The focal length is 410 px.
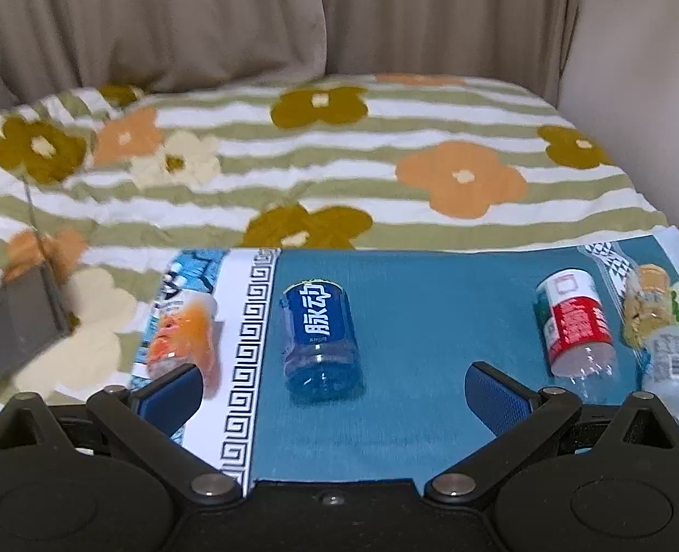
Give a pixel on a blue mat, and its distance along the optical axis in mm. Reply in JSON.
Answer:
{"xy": [424, 321], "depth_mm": 393}

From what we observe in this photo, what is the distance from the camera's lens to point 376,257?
0.453 meters

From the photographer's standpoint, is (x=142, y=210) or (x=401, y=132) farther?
(x=401, y=132)

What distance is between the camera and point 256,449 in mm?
310

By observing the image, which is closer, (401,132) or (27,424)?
(27,424)

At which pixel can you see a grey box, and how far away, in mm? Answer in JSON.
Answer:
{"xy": [21, 326], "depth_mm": 593}

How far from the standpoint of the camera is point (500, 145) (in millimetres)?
928

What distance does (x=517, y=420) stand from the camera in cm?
10.3

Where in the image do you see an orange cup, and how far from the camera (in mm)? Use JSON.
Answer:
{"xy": [186, 335], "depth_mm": 321}

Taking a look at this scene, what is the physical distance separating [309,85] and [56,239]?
81.9 centimetres

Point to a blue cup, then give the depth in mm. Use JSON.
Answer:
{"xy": [321, 340], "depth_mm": 310}

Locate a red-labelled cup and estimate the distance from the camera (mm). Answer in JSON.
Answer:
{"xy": [577, 326], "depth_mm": 312}

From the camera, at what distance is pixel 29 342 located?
1.861 ft

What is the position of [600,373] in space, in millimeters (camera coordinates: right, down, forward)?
(224, 84, 292)

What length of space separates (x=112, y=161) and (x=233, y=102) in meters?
0.385

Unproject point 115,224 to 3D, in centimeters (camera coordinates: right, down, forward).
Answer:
(-48.6, -11.1, 78.9)

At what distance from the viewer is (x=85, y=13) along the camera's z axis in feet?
3.194

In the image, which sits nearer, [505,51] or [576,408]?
[576,408]

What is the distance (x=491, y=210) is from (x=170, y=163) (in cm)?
76.2

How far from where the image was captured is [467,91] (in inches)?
43.93

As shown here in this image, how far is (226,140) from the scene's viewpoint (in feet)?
3.210

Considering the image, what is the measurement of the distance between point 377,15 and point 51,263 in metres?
1.209
